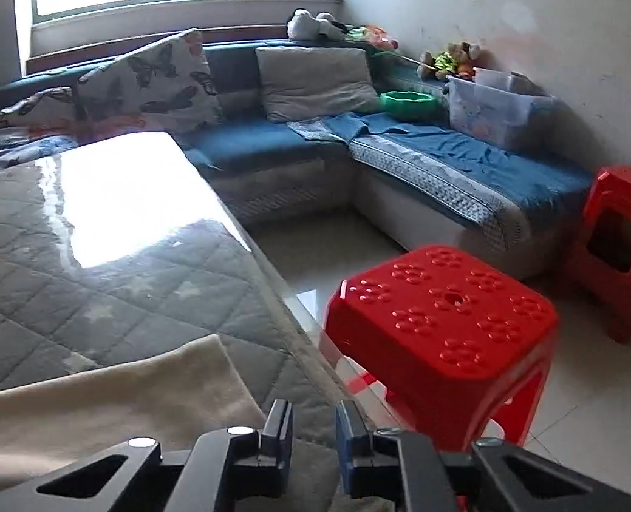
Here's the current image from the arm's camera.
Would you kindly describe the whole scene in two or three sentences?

A corner sofa with blue covers runs along the walls beneath a window, with cushions, soft toys, a green basin and a clear plastic tub on it. In front of it is a table with a grey quilted-pattern covering under a shiny surface, with a beige cloth lying on it. Red plastic stools stand on the tiled floor, and dark gripper jaws are visible at the bottom.

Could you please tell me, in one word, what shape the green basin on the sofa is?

Round

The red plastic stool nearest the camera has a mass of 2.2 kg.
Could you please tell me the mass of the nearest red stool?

2.2 kg

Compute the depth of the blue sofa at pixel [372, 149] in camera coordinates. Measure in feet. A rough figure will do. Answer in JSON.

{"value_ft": 6}

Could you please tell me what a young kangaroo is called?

A joey

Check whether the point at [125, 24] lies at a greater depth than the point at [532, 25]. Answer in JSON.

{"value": true}

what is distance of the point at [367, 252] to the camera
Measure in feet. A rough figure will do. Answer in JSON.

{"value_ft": 6}

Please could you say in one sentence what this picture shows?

It shows a living room seen from just behind a gripper, with a covered table, red plastic stools and a blue-covered corner sofa.

